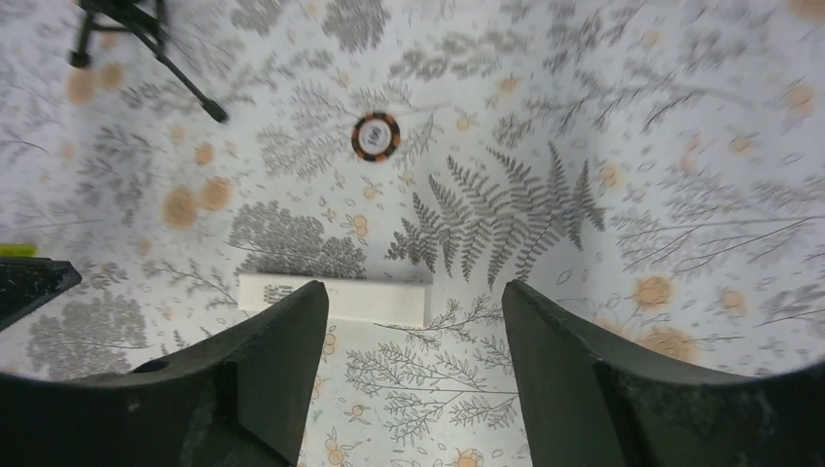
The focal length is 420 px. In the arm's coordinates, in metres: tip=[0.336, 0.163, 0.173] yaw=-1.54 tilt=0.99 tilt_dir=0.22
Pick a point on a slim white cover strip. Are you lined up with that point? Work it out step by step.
Slim white cover strip: pixel (365, 301)
Going straight down, the gripper lands at: (479, 282)
Error right in the picture ≈ -0.079 m
Error up in the picture ≈ -0.013 m
Picture right, in the arm's axes = (cos(yaw), sin(yaw)) = (cos(-1.54), sin(-1.54)) = (0.031, -1.000)
Picture up, in the arm's axes = (-sin(yaw), cos(yaw)) = (1.000, 0.031)
Move = error right * picture right + error up * picture up = -0.079 * (0.031, -1.000) + (-0.013) * (1.000, 0.031) = (-0.015, 0.079) m
Goal = tip + move = (0.336, 0.163) + (-0.015, 0.079) = (0.321, 0.242) m
Length of the move = sqrt((-0.015)^2 + 0.079^2) = 0.080 m
Lined up (within 0.02 m)? 0.080 >= 0.02, so no
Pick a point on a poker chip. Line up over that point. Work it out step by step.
Poker chip: pixel (376, 133)
Going straight down, the gripper lands at: (479, 282)
Error right in the picture ≈ -0.076 m
Error up in the picture ≈ 0.115 m
Picture right, in the arm's axes = (cos(yaw), sin(yaw)) = (cos(-1.54), sin(-1.54)) = (0.031, -1.000)
Picture up, in the arm's axes = (-sin(yaw), cos(yaw)) = (1.000, 0.031)
Move = error right * picture right + error up * picture up = -0.076 * (0.031, -1.000) + 0.115 * (1.000, 0.031) = (0.113, 0.080) m
Goal = tip + move = (0.336, 0.163) + (0.113, 0.080) = (0.449, 0.243) m
Length of the move = sqrt(0.113^2 + 0.080^2) = 0.138 m
Lined up to begin with (within 0.02 m)? 0.138 >= 0.02, so no
